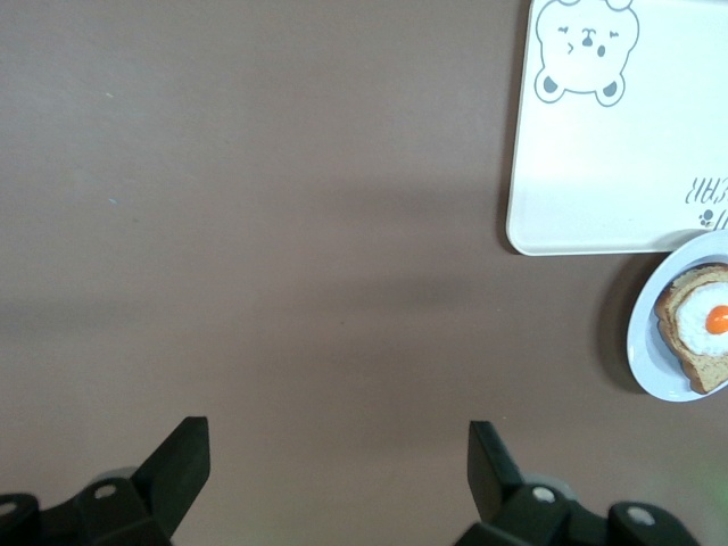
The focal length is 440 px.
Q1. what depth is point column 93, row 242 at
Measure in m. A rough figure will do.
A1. roughly 0.38 metres

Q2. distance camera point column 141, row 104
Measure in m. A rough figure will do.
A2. roughly 0.36 metres

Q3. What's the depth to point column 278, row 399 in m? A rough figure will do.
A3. roughly 0.46 metres

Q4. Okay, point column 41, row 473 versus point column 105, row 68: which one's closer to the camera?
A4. point column 105, row 68

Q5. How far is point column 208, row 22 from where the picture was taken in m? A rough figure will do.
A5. roughly 0.36 metres

